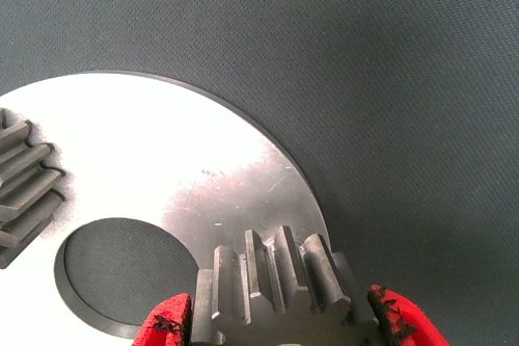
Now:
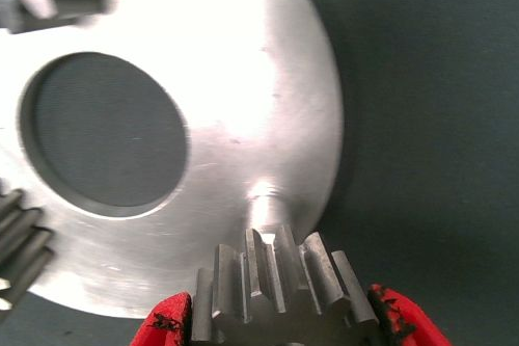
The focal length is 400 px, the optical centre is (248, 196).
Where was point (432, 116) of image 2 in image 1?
[389, 282]
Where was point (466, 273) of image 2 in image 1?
out of view
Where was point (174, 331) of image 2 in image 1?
on the gripper
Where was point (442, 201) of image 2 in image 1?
hidden
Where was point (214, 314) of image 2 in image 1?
on the gripper
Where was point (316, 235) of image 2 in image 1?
on the gripper
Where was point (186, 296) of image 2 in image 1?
on the gripper
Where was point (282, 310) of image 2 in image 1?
moved
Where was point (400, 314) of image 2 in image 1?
on the gripper
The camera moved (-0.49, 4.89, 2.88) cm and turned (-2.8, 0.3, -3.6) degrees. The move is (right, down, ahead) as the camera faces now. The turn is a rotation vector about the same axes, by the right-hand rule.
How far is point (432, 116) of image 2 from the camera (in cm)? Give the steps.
In image 1: (389, 282)
Lens distortion: small
Corrected for the turn = (389, 282) rotated by (2.8, -0.3, 3.6) degrees = (380, 270)
Parallax in y = 270 - 116 = 154 px
Pixels from centre = 270 - 196 = 74 px
Depth = (focal length * move down - pixels from centre * move ahead) / parallax = (400 * 4.89 - 74 * 2.88) / 154 = (1956 - 213.12) / 154 = 1742.88 / 154 = 11.3 cm
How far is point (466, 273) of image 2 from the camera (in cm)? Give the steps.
In image 1: out of view, so can't triangulate
Depth by eye ~ 13.7 cm
